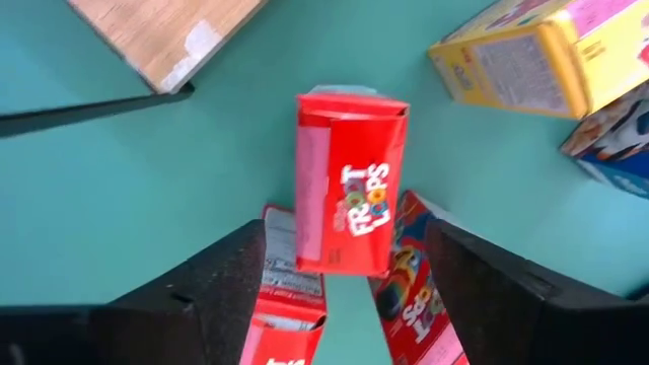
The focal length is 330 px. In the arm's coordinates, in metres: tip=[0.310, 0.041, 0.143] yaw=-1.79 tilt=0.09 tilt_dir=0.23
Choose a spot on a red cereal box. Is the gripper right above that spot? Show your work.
Red cereal box: at (350, 180)
Spot straight below the gripper: (351, 207)
Gap right in the image ≈ -0.001 m
Gap up in the image ≈ 0.011 m
Image right, in the arm's axes = (cos(yaw), sin(yaw)) = (cos(-1.79), sin(-1.79)) = (-0.217, -0.976)
Image up, in the arm's axes = (-sin(yaw), cos(yaw)) = (0.976, -0.217)
Move = gap right · image right + gap up · image up = -0.001 · (-0.217, -0.976) + 0.011 · (0.976, -0.217) = (0.011, -0.001) m
Goal = tip + move = (0.310, 0.041) + (0.011, -0.001) = (0.321, 0.040) m
Length of the move = √(0.011² + (-0.001)²) = 0.011 m
Lined up (within 0.02 m)? 0.011 < 0.02, so yes
